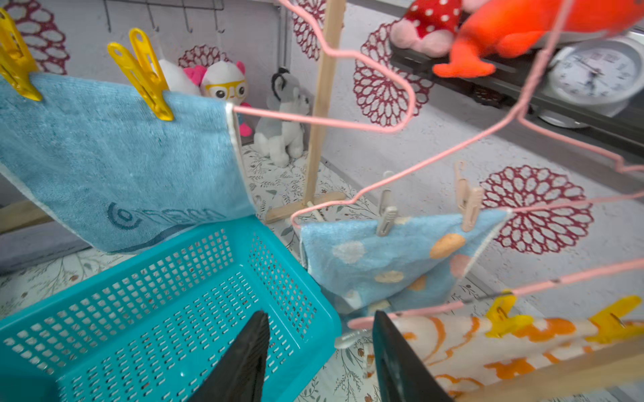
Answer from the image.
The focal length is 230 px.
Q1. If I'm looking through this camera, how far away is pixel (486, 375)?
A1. That's 10.8 inches.

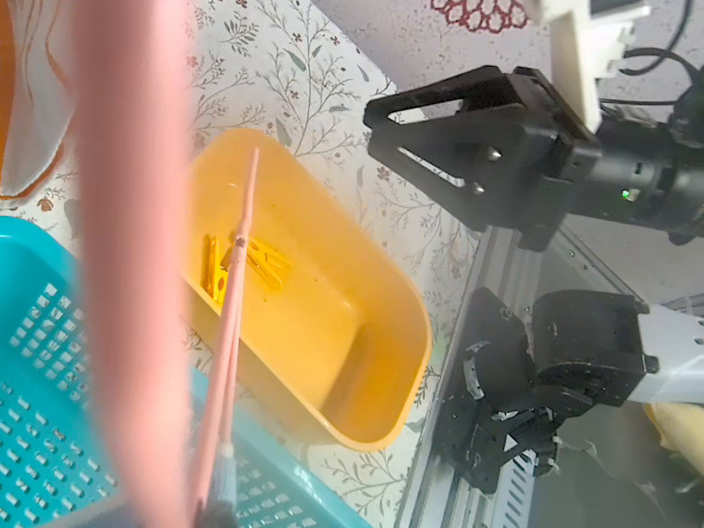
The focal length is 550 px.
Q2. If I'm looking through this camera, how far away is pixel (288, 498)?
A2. That's 13.1 inches.

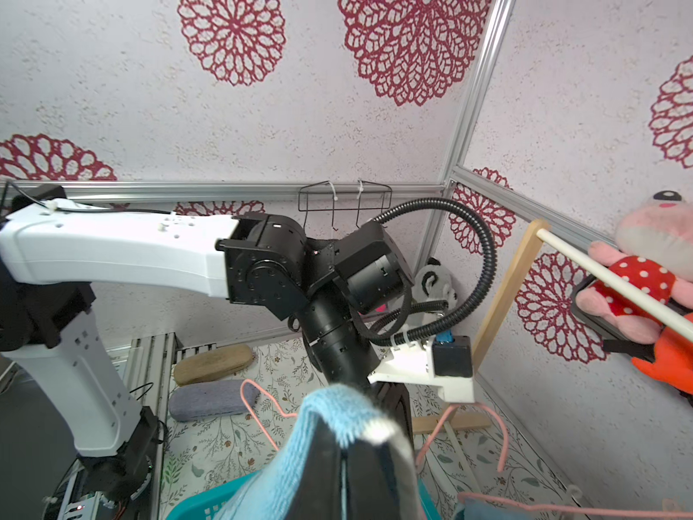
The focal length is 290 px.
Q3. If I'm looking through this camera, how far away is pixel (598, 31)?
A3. That's 19.9 inches.

